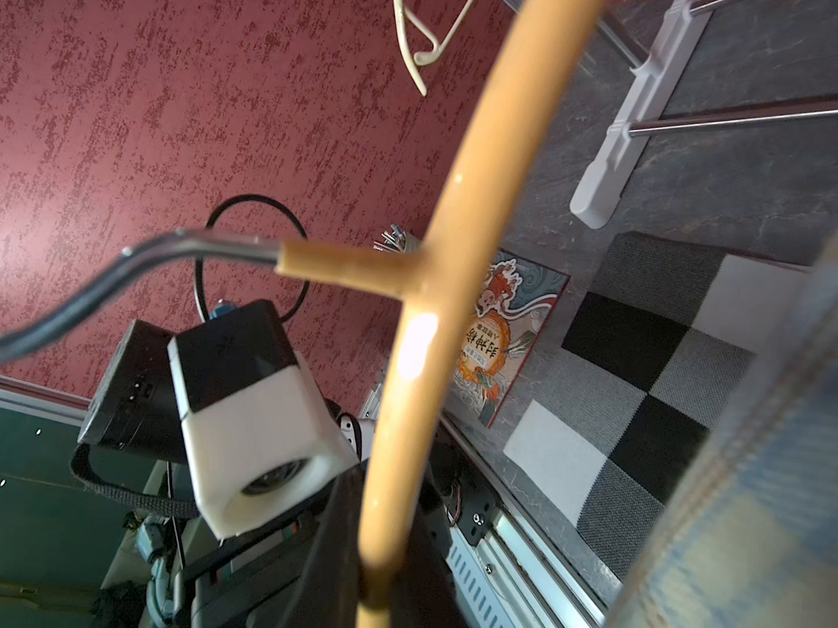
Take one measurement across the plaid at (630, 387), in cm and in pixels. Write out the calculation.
Actual size ≈ 30.4 cm
Edge pixels: (558, 507), (716, 248)
Size in the image = √((716 - 558)² + (507 - 248)²) = 303 px
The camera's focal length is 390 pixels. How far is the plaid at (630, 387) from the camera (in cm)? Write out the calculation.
Distance from the camera = focal length · actual size / size in the image = 390 · 30.4 / 303 = 39.1 cm
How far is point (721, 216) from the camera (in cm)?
40.5
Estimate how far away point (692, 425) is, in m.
0.356
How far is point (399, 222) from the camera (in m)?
0.814
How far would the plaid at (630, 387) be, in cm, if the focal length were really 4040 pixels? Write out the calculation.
Distance from the camera = focal length · actual size / size in the image = 4040 · 30.4 / 303 = 405.3 cm
